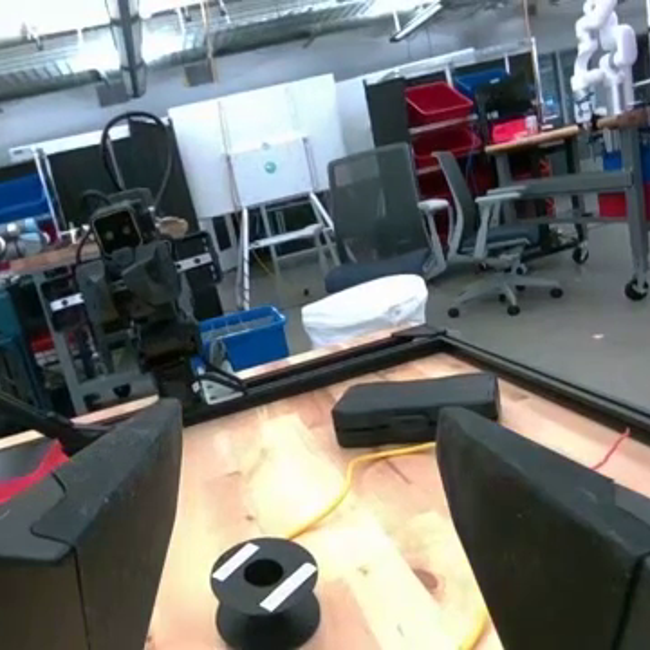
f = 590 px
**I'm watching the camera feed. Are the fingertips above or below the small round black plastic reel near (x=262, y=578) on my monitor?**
above

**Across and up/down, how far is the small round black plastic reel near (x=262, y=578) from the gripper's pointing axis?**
left: 1.0 cm, down: 22.9 cm

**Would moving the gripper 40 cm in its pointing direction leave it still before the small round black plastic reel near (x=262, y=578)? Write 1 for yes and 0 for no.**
0

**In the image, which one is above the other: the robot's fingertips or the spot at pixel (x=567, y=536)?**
the robot's fingertips

